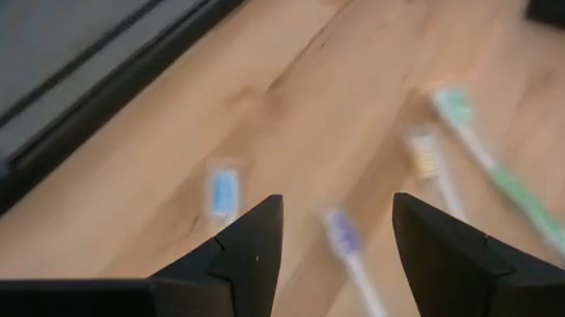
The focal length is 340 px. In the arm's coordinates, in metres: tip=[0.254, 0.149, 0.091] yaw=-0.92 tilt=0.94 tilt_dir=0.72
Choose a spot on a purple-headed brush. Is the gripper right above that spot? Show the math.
Purple-headed brush: at (342, 235)
Spot straight below the gripper: (346, 274)
Offset right in the picture ≈ -0.001 m
Offset up in the picture ≈ 0.021 m
Picture right, in the arm's axes = (cos(yaw), sin(yaw)) = (cos(-0.92), sin(-0.92)) = (0.606, -0.796)
Picture up, in the arm's axes = (-sin(yaw), cos(yaw)) = (0.796, 0.606)
Move = offset right · picture right + offset up · picture up = -0.001 · (0.606, -0.796) + 0.021 · (0.796, 0.606) = (0.016, 0.014) m
Target = tip + move = (0.254, 0.149) + (0.016, 0.014) = (0.270, 0.163) m
Distance to move = √(0.016² + 0.014²) = 0.021 m
Lined up (within 0.02 m)? 0.021 ≥ 0.02, so no
